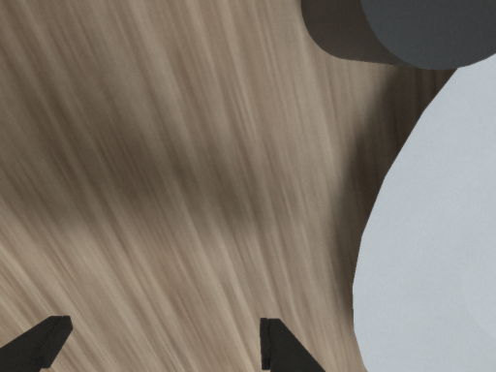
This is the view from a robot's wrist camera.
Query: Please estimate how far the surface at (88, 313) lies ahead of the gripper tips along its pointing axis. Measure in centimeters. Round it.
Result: roughly 4 centimeters
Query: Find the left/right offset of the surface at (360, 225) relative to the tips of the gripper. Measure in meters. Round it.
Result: 0.08 meters right
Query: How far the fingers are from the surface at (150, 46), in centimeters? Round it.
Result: roughly 9 centimeters
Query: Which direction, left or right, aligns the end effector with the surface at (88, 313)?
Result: left
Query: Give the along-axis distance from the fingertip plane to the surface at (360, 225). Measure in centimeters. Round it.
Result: roughly 4 centimeters
